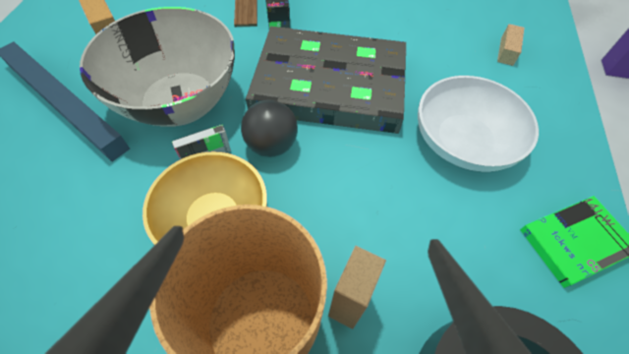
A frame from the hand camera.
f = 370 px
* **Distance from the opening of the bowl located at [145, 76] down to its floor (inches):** 2.5
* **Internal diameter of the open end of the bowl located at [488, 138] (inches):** 4.5
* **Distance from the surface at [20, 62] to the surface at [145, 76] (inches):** 5.6
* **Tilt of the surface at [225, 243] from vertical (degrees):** 1
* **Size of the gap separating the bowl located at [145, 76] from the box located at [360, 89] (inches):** 0.9
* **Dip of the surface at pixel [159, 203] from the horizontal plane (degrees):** 50
